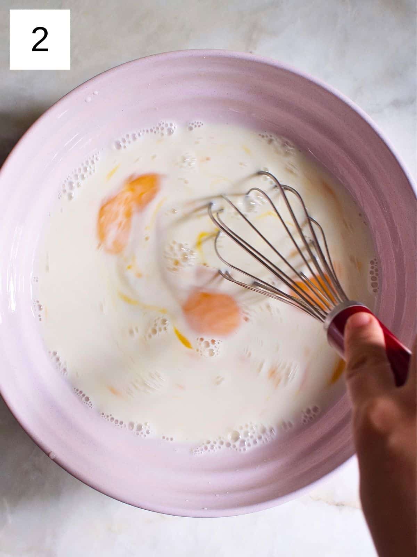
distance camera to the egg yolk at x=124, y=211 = 0.467 meters
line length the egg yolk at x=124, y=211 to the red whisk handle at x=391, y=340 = 0.209 meters
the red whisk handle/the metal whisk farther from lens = the metal whisk
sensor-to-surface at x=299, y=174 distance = 0.475 meters
